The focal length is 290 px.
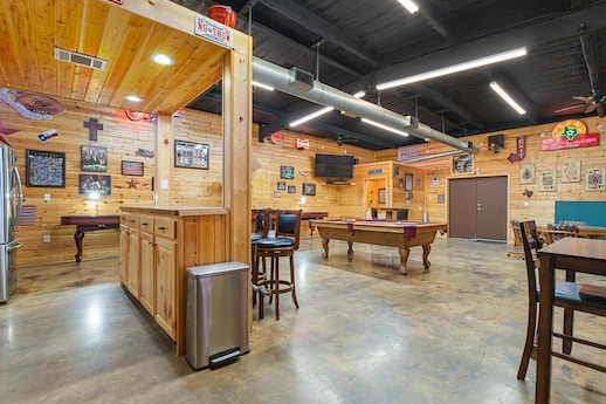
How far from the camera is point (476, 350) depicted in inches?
86.0

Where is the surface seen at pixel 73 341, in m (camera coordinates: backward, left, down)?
(-2.61, 1.92, 1.17)

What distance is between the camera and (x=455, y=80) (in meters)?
5.73

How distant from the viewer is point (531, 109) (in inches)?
270

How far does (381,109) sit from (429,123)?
3.78 m

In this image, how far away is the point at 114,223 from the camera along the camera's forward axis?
5767 mm

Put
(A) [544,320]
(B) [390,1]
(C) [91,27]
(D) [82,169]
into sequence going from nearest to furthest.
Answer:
(A) [544,320], (C) [91,27], (B) [390,1], (D) [82,169]

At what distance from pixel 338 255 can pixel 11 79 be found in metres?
5.58

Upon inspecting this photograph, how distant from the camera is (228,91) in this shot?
100.0 inches

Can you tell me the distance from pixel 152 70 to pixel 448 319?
3.95 meters

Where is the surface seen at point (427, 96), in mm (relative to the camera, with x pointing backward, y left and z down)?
(-6481, -2942, -2462)

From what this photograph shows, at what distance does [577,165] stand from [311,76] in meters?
7.68

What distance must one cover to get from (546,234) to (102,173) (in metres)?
9.25

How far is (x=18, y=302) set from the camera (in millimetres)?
3573

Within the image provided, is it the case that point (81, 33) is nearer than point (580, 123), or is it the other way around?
point (81, 33)

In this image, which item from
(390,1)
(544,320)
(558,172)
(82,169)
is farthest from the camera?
(558,172)

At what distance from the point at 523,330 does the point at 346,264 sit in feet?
10.7

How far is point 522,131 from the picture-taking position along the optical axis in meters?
8.00

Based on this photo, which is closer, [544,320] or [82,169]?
[544,320]

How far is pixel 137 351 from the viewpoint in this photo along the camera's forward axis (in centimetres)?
241

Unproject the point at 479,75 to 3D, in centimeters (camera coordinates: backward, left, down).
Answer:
(-540, -351, -250)

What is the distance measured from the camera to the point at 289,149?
9409 mm

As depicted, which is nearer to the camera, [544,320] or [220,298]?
[544,320]
